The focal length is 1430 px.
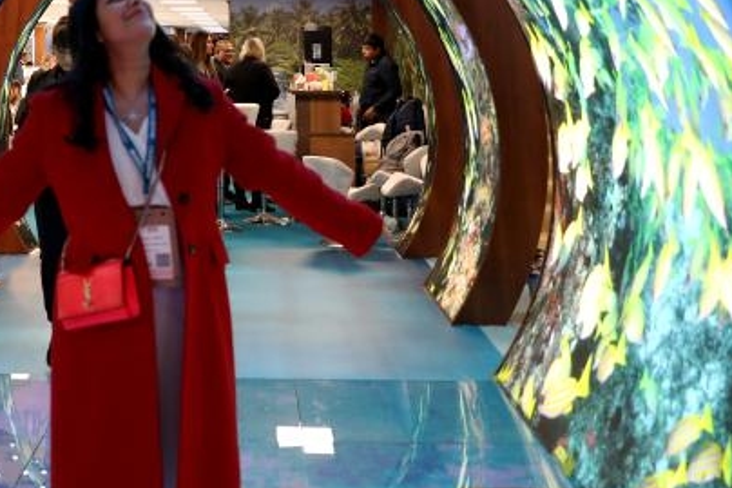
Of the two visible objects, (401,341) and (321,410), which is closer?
(321,410)

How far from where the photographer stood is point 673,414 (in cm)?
459

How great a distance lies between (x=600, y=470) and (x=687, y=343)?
2.81ft

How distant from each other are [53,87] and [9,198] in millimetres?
351

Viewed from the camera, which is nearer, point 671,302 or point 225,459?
point 225,459

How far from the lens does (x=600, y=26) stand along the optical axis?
211 inches

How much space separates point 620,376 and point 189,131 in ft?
7.12

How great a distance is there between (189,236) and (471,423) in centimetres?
301

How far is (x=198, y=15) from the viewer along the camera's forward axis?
1532 inches

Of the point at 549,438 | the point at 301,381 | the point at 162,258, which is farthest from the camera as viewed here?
the point at 301,381

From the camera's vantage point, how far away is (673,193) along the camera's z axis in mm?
4803

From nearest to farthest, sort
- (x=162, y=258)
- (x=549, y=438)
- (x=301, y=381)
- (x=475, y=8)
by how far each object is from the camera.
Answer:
(x=162, y=258) < (x=549, y=438) < (x=301, y=381) < (x=475, y=8)

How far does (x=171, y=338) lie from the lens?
3.71 metres

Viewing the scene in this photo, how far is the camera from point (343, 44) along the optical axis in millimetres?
26533

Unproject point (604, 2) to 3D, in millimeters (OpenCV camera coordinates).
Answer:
(832, -851, 5117)

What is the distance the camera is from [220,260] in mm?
3799

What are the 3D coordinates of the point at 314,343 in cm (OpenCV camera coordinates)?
(-30, 57, 831)

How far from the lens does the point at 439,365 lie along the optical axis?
7.74 meters

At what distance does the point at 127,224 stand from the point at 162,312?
0.25 metres

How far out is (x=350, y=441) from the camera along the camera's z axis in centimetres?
605

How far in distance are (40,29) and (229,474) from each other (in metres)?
20.4

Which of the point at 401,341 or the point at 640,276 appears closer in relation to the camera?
the point at 640,276

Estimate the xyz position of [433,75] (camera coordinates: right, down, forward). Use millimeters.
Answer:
(533, -1342, 11426)
